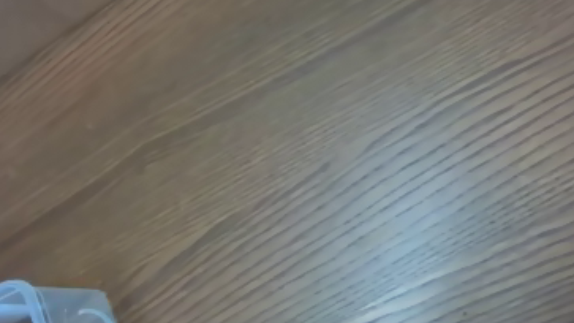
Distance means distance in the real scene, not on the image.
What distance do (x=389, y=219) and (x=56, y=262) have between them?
32.3cm

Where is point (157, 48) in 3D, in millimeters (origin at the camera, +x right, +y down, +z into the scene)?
(-121, -106, 509)

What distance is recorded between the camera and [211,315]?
0.439 metres

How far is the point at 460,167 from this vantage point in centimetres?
39.1

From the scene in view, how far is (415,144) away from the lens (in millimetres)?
407

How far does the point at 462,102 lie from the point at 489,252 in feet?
0.392

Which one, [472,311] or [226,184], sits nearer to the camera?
[472,311]

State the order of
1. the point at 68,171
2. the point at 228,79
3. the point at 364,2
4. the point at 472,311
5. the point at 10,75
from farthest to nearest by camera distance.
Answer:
the point at 10,75
the point at 68,171
the point at 228,79
the point at 364,2
the point at 472,311

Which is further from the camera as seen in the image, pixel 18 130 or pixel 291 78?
pixel 18 130

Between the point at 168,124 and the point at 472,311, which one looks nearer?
the point at 472,311

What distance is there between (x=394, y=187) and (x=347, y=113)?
75 mm

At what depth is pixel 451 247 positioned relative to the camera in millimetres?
381

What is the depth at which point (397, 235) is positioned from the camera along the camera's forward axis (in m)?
0.397

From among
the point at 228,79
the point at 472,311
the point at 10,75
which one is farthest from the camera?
the point at 10,75

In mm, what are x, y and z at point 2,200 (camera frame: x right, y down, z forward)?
(-286, 40, 540)

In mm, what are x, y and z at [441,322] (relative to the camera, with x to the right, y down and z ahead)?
(118, 122, 373)

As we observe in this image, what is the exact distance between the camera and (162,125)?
491 mm

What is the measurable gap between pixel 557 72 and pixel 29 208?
0.496m

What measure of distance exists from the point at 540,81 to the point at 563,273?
146 millimetres

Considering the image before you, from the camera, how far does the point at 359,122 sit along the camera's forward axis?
1.399ft

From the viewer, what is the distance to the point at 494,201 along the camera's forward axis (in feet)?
1.237

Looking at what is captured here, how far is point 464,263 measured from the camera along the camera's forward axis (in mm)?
376

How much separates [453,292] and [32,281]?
0.395 metres
